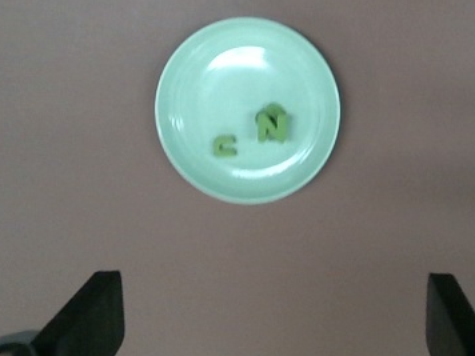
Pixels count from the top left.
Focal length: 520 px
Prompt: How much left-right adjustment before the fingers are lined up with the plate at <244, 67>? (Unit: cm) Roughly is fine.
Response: left: 6

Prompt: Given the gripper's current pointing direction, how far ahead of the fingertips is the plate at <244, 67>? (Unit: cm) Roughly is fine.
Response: 41

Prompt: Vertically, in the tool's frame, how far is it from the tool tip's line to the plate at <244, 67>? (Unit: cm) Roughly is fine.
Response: up: 7

